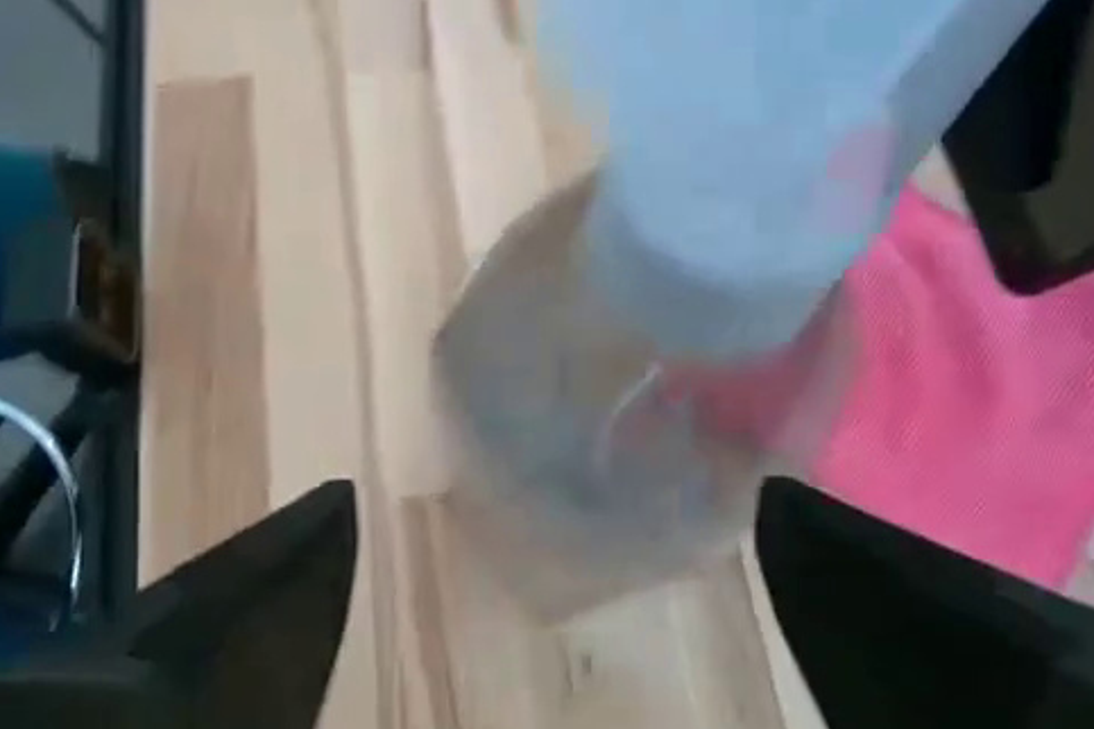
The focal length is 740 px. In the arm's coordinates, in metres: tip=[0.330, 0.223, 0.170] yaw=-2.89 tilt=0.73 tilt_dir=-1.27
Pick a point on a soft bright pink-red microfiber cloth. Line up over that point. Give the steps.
Soft bright pink-red microfiber cloth: at (995, 383)
Going straight down, the gripper lands at: (541, 612)
Error right in the image ≈ 0.182 m
Error up in the image ≈ 0.086 m
Image right, in the arm's axes = (cos(yaw), sin(yaw)) = (cos(-2.89), sin(-2.89)) = (-0.969, -0.249)
Image up, in the arm's axes = (-sin(yaw), cos(yaw)) = (0.249, -0.969)
Move = error right × image right + error up × image up = 0.182 × (-0.969, -0.249) + 0.086 × (0.249, -0.969) = (-0.155, -0.129) m
Goal = tip + move = (0.330, 0.223) + (-0.155, -0.129) = (0.175, 0.094) m
Length of the move = √((-0.155)² + (-0.129)²) = 0.202 m
Lined up before moving (within 0.02 m)? 0.202 ≥ 0.02, so no
